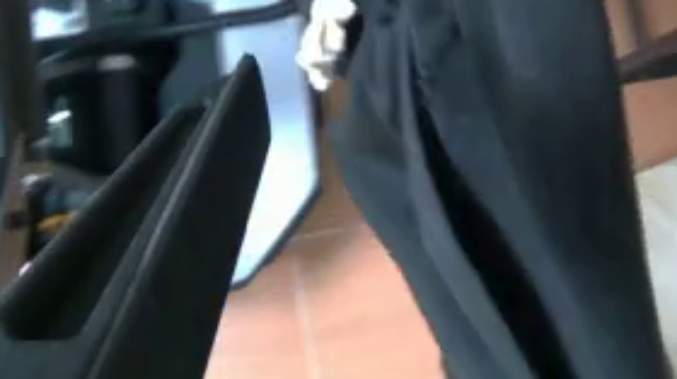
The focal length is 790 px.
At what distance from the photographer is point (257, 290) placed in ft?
4.06

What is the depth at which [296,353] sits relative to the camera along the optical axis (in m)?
1.24

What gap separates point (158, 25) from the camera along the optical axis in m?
1.01

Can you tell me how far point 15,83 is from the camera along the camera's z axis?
457 mm

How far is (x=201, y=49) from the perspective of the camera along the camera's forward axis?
102.0 cm

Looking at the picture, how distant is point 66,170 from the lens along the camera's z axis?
39.42 inches

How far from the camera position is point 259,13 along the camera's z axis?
3.134ft

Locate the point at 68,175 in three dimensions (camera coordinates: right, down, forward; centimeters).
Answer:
(-31.3, -2.1, 100.0)

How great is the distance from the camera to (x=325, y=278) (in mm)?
1236

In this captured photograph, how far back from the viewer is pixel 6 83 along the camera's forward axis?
438mm
